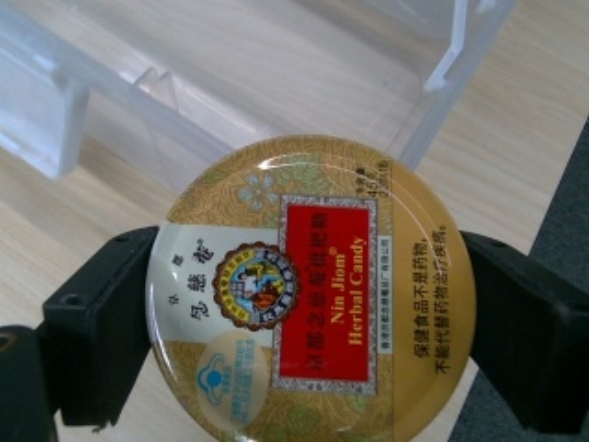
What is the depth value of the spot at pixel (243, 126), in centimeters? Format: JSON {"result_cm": 26}
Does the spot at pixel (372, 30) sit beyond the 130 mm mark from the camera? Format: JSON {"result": true}
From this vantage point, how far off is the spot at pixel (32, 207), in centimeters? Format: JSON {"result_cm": 22}
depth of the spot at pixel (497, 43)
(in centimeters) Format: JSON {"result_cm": 31}
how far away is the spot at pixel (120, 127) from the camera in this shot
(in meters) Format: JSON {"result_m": 0.24}
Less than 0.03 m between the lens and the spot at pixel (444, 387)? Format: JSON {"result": false}
